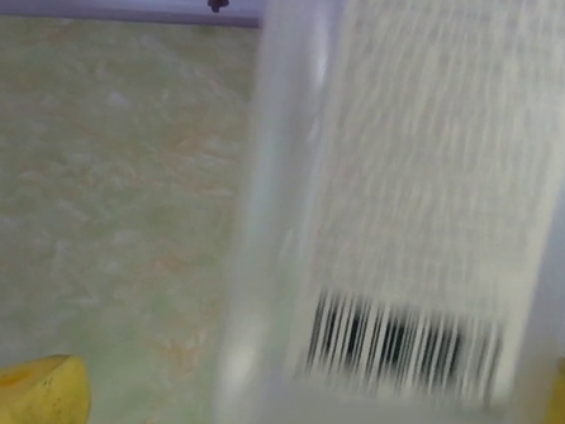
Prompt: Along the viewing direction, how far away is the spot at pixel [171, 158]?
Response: 17.2 in

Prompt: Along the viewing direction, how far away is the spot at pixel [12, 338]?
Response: 11.6 in

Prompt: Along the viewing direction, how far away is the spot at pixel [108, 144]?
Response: 16.4 in

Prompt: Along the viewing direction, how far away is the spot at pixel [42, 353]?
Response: 11.7 in

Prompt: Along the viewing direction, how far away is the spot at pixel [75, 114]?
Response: 16.5 in

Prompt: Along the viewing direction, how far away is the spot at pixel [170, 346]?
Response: 13.1 in

